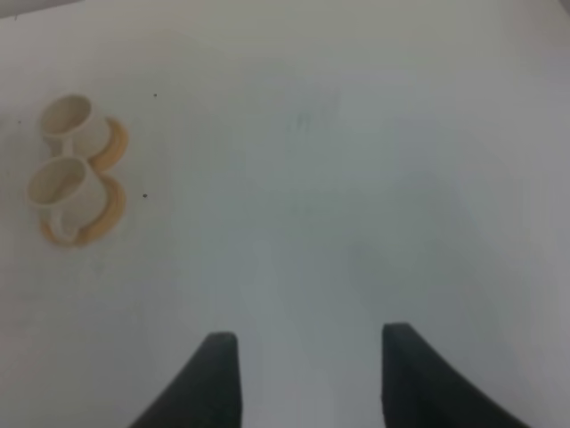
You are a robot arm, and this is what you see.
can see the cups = true
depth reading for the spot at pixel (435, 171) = 46.1 cm
